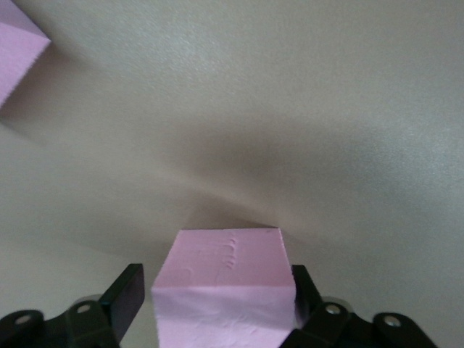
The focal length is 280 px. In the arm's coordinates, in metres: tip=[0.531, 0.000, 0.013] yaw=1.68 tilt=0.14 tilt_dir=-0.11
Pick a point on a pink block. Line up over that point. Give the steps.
Pink block: pixel (225, 283)
Going straight down, the gripper lands at: (216, 283)
Offset right in the picture ~ 0.008 m
Offset up in the picture ~ 0.023 m
Picture right, in the arm's axes = (cos(yaw), sin(yaw)) = (cos(1.68), sin(1.68)) = (-0.109, 0.994)
Picture up, in the arm's axes = (-sin(yaw), cos(yaw)) = (-0.994, -0.109)
Move = offset right * picture right + offset up * picture up = 0.008 * (-0.109, 0.994) + 0.023 * (-0.994, -0.109) = (-0.024, 0.005) m
New position = tip + move = (0.531, 0.000) + (-0.024, 0.005) = (0.507, 0.005) m
Length of the move = sqrt((-0.024)**2 + 0.005**2) = 0.025 m
Lined up before the move (within 0.02 m)? 0.025 >= 0.02, so no
